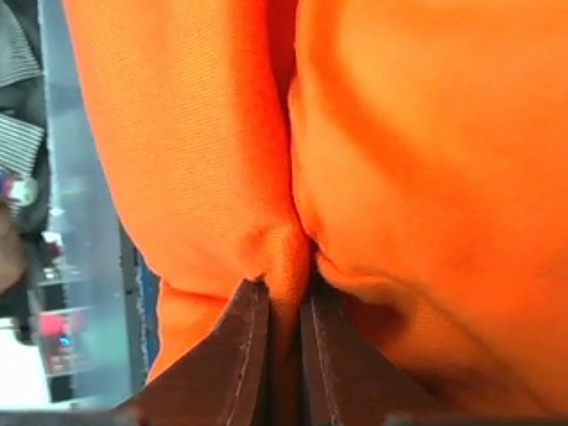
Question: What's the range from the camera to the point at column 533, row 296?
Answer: 8.7 centimetres

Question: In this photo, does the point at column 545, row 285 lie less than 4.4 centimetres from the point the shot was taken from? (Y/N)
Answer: N

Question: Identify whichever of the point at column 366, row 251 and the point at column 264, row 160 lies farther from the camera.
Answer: The point at column 264, row 160

